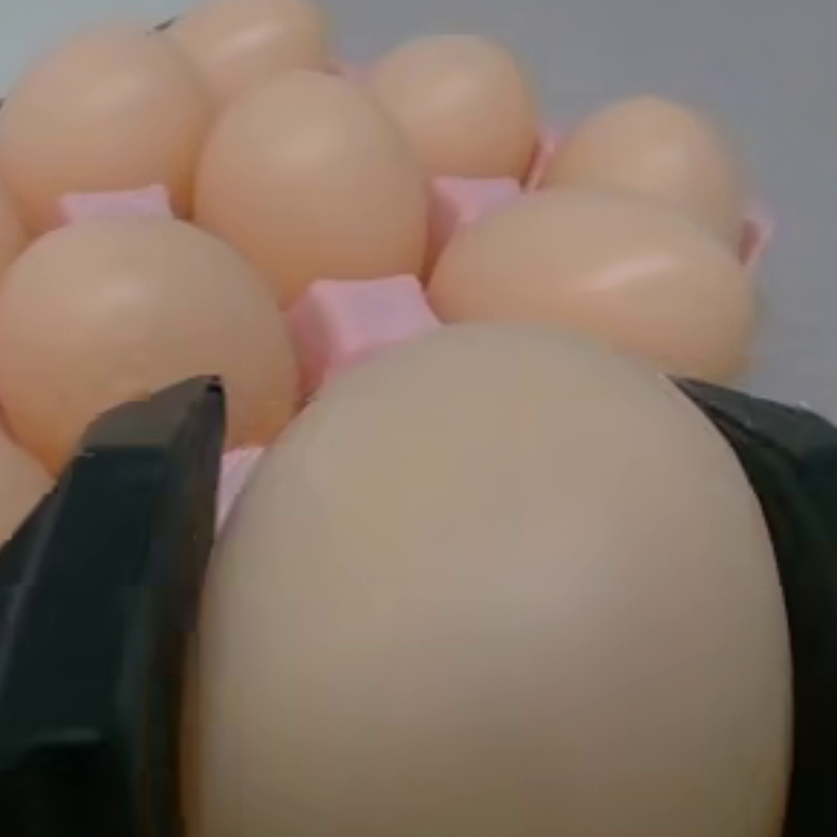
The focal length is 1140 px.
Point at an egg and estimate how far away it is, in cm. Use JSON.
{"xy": [492, 685], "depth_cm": 6.4}
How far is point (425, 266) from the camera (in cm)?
19.1
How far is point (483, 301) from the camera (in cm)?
16.5
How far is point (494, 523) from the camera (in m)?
0.068
